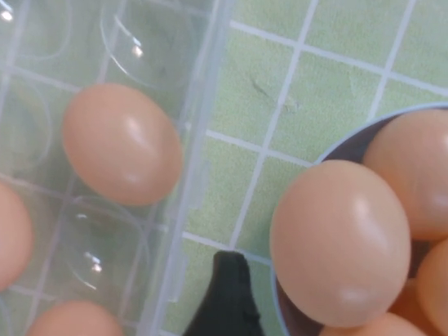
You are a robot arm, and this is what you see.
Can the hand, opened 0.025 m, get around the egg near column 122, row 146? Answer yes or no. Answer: No.
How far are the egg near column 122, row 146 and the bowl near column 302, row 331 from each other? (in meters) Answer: Estimated: 0.098 m.
